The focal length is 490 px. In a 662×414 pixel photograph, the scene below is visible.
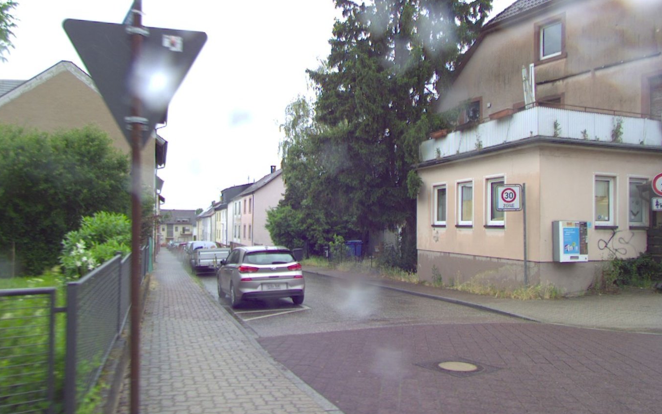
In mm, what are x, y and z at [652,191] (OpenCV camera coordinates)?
(9211, -428, 14769)

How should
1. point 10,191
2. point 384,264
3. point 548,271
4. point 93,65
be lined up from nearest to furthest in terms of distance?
point 93,65
point 548,271
point 10,191
point 384,264

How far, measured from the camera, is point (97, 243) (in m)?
8.25

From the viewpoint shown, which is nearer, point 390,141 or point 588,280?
point 588,280

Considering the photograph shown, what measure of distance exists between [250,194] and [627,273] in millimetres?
43162

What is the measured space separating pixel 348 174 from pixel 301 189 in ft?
53.3

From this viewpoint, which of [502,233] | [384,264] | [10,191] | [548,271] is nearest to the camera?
[548,271]

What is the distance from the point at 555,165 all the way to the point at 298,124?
29.1 metres

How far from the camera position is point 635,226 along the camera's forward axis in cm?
1413

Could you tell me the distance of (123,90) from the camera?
2794 millimetres

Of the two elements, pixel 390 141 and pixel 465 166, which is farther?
pixel 390 141

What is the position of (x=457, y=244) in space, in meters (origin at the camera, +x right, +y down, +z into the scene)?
(4.13, 1.19, 16.36)

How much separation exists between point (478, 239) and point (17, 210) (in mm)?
15153

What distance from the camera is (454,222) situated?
16.5 metres

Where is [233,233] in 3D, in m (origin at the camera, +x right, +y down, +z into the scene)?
(-13.36, 3.44, 65.47)

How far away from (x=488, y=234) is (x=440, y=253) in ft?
8.76

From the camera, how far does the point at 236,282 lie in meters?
11.3

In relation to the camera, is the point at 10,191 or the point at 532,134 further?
the point at 10,191

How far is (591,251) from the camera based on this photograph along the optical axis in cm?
1336

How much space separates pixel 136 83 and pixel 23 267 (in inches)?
660

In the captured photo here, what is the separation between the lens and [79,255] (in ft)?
24.0

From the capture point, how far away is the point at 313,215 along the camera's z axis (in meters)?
34.5

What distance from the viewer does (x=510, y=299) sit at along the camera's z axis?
41.9 feet
